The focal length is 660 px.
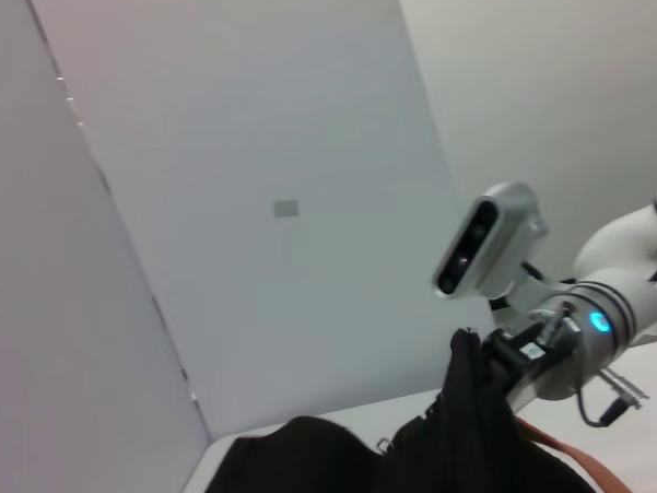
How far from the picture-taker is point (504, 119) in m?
2.133

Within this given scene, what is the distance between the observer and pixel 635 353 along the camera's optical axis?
0.743 m

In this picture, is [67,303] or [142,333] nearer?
[67,303]

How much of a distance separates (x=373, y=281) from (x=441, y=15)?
149.6cm

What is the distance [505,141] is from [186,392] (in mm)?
1583

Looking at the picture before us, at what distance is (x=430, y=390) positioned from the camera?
835 millimetres

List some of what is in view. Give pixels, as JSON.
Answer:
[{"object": "bag fabric", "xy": [338, 468]}]

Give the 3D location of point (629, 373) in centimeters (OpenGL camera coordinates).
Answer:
(31.5, -13.3, -70.9)

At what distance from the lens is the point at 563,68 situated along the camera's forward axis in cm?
206.7

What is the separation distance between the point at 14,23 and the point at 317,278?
0.445 meters

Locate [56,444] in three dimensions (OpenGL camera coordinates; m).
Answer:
(-0.243, -0.177, -0.597)

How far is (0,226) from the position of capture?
2.016 feet

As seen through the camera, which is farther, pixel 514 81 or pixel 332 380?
pixel 514 81

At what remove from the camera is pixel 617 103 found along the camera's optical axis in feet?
6.822

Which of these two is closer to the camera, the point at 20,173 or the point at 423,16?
the point at 20,173

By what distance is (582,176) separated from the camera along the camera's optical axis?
7.048ft

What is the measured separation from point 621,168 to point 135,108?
1763 millimetres

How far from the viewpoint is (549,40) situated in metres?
2.051
